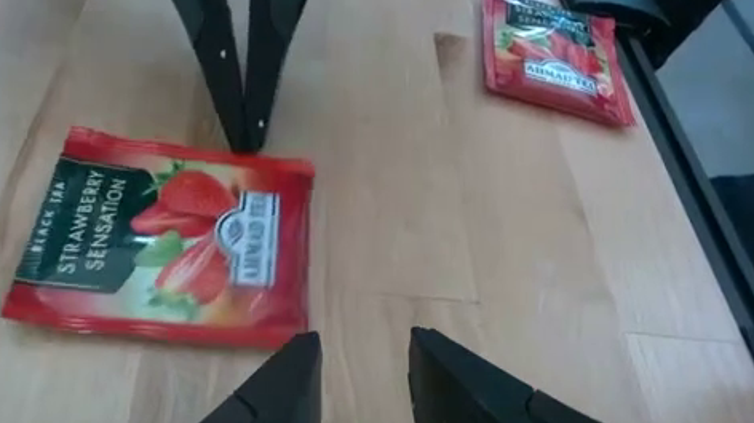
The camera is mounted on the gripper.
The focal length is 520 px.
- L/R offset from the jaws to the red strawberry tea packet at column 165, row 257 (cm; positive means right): -5.1
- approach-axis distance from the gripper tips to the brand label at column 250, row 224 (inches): 2.1
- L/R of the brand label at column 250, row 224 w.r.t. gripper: left
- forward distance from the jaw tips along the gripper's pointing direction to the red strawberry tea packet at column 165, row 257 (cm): 3.9
